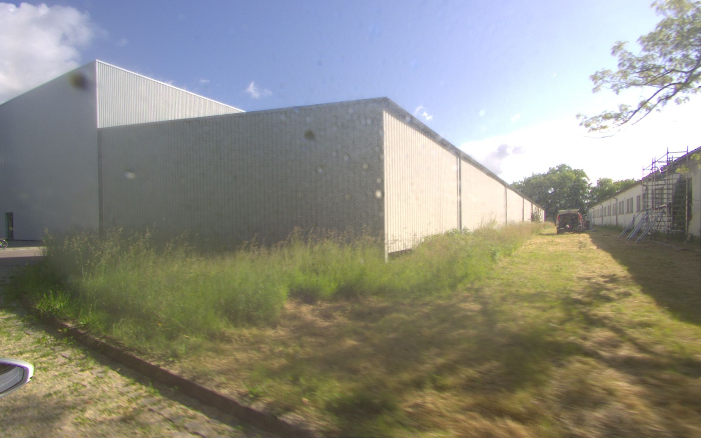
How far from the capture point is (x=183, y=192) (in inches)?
529

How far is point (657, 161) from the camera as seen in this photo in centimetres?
2009

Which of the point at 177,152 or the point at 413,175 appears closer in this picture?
the point at 413,175

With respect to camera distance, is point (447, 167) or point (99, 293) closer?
point (99, 293)

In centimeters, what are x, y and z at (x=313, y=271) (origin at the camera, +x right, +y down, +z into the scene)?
(-72, 82, 677)

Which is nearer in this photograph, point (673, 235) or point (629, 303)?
point (629, 303)

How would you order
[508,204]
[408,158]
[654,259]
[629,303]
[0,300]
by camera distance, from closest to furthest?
[629,303], [0,300], [408,158], [654,259], [508,204]

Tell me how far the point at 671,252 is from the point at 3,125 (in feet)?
194

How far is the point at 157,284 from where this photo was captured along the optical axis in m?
5.40

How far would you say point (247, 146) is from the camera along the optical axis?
38.5ft

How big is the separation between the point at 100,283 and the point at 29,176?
41591 millimetres

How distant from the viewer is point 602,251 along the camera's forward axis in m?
14.9

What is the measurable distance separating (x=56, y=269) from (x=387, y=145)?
859 centimetres

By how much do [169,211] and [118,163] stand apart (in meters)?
4.21

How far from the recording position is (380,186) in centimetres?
935

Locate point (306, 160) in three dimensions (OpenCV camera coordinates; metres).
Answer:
(-1.32, -1.83, 10.54)

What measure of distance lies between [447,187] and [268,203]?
23.4 feet

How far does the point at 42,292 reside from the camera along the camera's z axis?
7019 mm

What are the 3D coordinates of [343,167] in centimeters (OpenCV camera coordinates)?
(-21, -154, 991)

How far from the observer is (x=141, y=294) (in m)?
5.55

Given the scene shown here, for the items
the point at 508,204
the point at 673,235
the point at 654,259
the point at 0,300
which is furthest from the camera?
the point at 508,204

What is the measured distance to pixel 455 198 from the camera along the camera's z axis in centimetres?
1523

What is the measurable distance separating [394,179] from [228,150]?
6040mm
